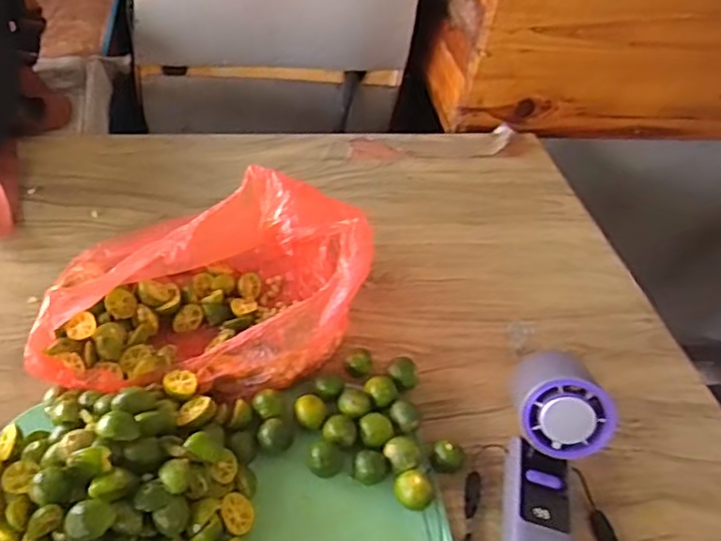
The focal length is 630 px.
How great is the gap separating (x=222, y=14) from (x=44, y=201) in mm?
384

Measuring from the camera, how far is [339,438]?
454 mm

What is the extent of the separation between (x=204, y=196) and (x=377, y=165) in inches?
8.45

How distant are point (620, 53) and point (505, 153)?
0.186 m

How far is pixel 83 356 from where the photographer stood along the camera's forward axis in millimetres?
474

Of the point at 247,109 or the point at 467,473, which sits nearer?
the point at 467,473

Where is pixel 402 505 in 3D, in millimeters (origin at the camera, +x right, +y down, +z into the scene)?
(28, 165, 445)

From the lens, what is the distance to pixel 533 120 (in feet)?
2.878

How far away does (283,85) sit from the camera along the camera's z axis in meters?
0.923

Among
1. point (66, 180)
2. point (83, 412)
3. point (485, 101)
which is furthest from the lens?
point (485, 101)

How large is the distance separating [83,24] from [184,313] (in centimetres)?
63.9

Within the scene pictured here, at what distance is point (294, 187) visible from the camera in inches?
19.13

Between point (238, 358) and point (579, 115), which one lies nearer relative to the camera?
point (238, 358)

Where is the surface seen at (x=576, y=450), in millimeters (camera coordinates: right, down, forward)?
(143, 121, 449)

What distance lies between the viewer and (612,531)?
0.466 m

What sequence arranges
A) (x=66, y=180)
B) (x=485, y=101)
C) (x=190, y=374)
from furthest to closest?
1. (x=485, y=101)
2. (x=66, y=180)
3. (x=190, y=374)

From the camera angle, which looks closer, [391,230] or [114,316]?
[114,316]

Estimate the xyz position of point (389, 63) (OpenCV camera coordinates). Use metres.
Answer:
(0.038, -0.302, 0.941)

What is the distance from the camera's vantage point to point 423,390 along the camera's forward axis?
526 mm

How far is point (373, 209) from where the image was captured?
699mm

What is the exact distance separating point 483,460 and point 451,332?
13.1 centimetres

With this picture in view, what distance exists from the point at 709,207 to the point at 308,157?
2.484ft

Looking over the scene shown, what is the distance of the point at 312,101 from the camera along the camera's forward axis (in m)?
0.938
